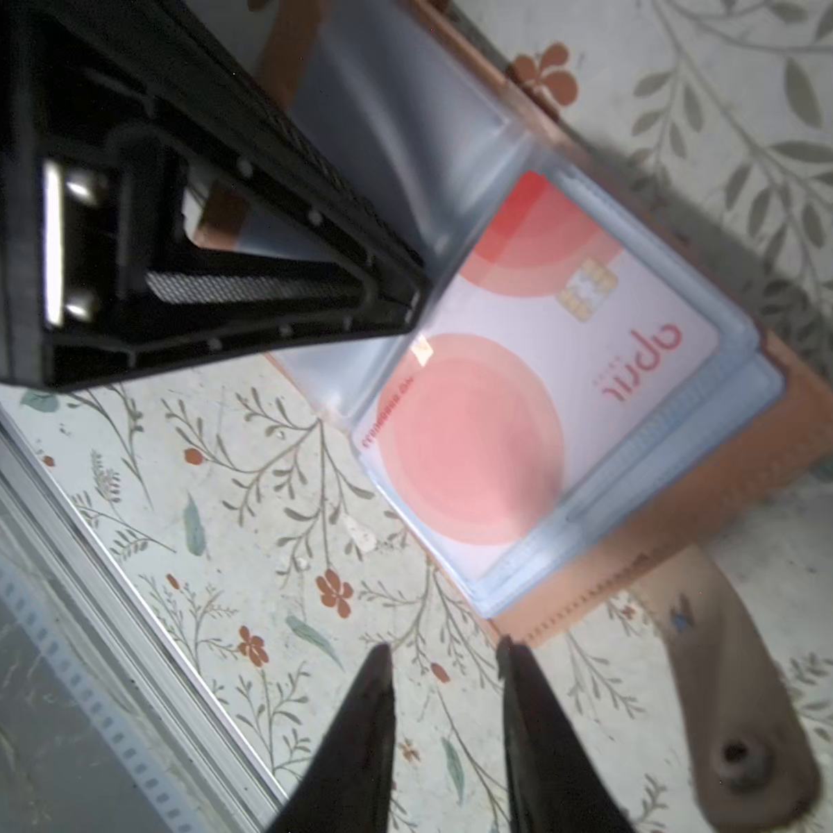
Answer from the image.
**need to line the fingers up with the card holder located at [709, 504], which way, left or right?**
right

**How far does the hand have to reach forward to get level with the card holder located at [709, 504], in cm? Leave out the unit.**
2

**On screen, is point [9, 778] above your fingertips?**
no

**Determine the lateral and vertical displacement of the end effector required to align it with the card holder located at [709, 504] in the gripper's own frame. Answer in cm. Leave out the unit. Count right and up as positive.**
(6, 2)

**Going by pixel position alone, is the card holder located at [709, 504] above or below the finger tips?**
above

